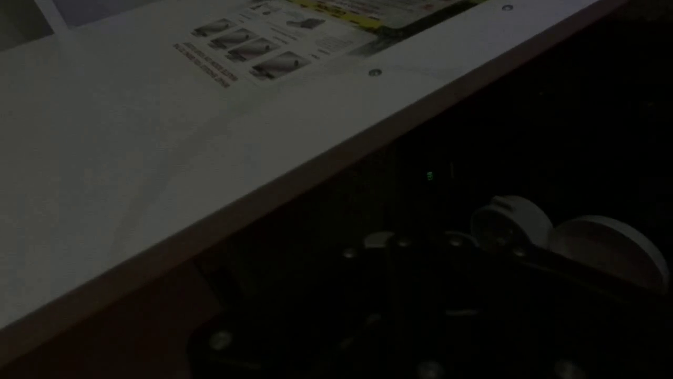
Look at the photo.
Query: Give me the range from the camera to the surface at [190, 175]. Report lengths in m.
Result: Approximately 0.20 m.
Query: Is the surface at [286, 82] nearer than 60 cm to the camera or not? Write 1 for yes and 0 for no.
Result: 1
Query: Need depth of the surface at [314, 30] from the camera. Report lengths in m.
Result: Approximately 0.32 m.
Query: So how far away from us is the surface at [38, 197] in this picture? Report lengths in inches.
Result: Approximately 8 in.
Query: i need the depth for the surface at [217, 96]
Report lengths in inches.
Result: Approximately 10 in.
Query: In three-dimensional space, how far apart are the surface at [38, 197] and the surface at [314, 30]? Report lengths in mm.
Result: Approximately 226 mm.
